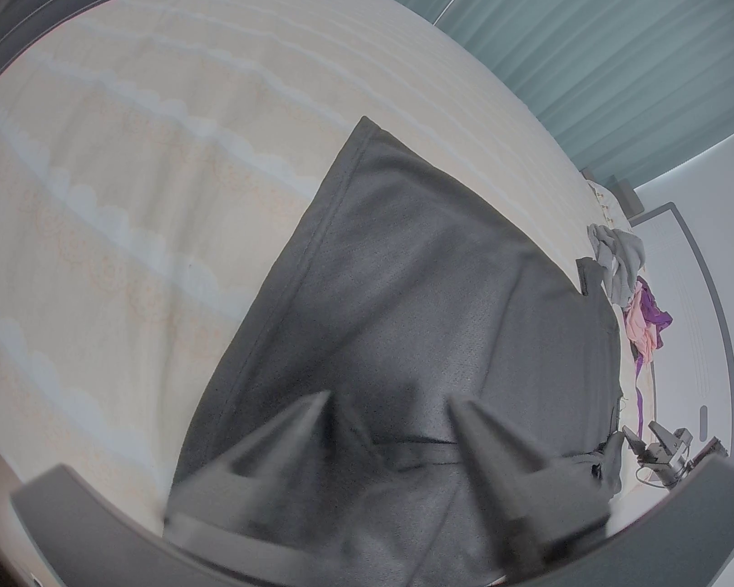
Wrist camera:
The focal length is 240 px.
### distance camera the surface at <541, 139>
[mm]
547 millimetres

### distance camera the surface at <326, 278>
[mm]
118 millimetres

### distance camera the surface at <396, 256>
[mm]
140 millimetres

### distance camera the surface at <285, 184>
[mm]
123 millimetres

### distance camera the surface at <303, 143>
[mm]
136 millimetres

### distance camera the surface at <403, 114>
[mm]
199 millimetres

